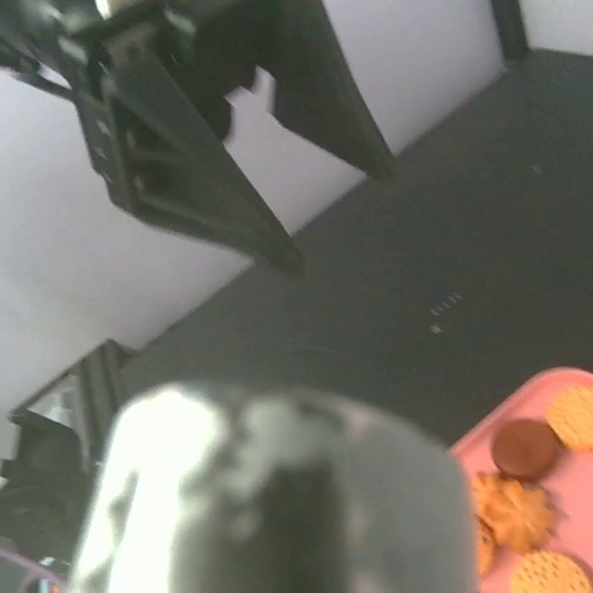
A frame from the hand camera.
Looking at the dark brown cookie at pixel (524, 450), how wide is it (cm)? Round it. Number only.
4
depth of the dark brown cookie at pixel (524, 450)
Measure in cm. Round it. Number only.
36
